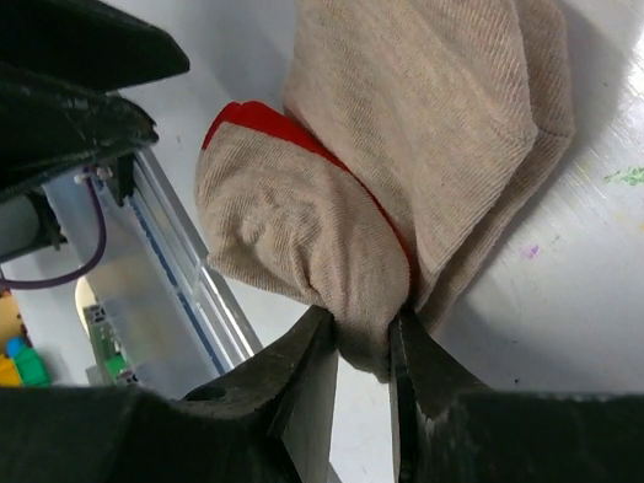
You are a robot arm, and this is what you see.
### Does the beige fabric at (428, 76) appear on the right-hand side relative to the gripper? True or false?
True.

